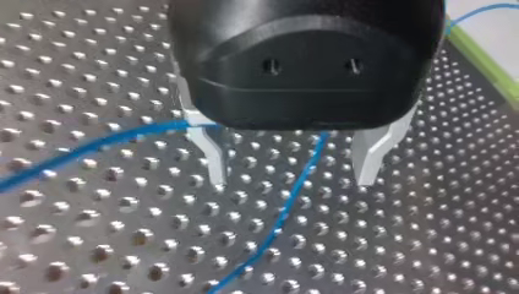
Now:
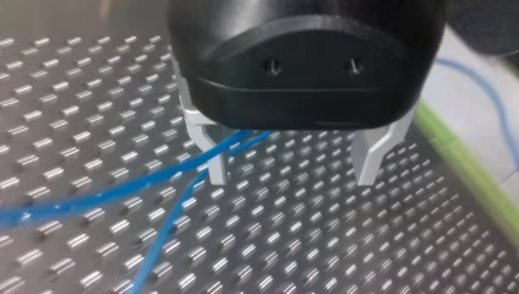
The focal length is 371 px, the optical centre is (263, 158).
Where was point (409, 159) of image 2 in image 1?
[476, 100]
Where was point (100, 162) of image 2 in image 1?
hidden
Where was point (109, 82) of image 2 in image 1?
hidden
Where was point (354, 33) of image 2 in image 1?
on the gripper
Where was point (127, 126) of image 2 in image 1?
hidden
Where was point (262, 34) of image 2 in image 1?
moved
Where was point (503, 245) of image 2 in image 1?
out of view
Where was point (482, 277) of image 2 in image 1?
out of view
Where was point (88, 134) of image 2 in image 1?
hidden
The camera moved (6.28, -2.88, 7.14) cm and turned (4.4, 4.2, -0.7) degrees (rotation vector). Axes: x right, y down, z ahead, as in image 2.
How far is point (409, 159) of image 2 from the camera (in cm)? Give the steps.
Same point in image 1: (476, 100)
Lens distortion: small
Corrected for the turn = (476, 100) rotated by (-4.4, -4.2, 0.7) degrees = (440, 133)
Parallax in x = 440 − 409 = 31 px
Pixels from centre = 440 − 263 = 177 px
Depth = (focal length × move right − pixels from centre × move ahead) ÷ parallax = (371 × 6.28 − 177 × 7.14) ÷ 31 = (2329.88 − 1263.78) ÷ 31 = 1066.1 ÷ 31 = 34.4 cm
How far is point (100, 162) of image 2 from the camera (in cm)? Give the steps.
Same point in image 1: hidden, so can't triangulate
Estimated depth ≈ 21.0 cm
